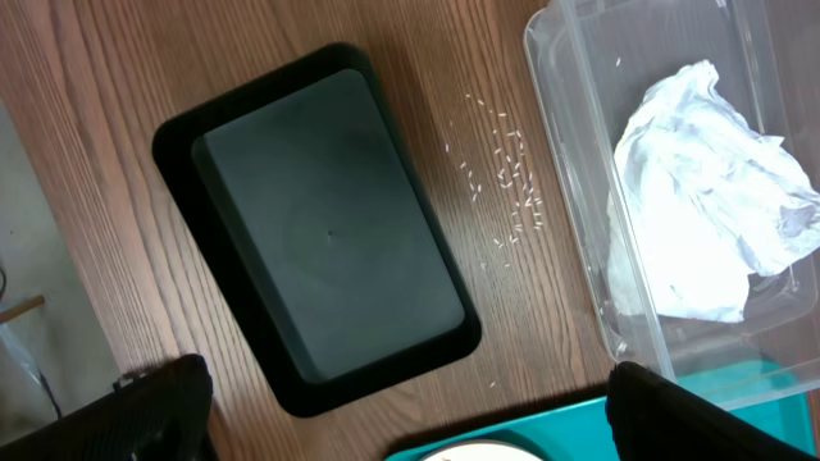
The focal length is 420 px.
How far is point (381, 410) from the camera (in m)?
0.40
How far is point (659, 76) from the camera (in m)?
0.34
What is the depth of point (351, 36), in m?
0.35
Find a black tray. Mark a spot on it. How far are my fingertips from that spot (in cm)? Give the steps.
Where the fingertips would meet: at (407, 379), depth ~ 9.5 cm
Black tray: at (363, 331), depth ~ 38.7 cm
Ahead = object depth - fingertip depth = 38.7 - 9.5 = 29.2 cm
Right of the fingertips ~ -4.4 cm
Down from the fingertips ~ 5.8 cm
Total distance = sqrt(ahead**2 + right**2 + down**2) = sqrt(29.2**2 + (-4.4)**2 + 5.8**2) = 30.1 cm
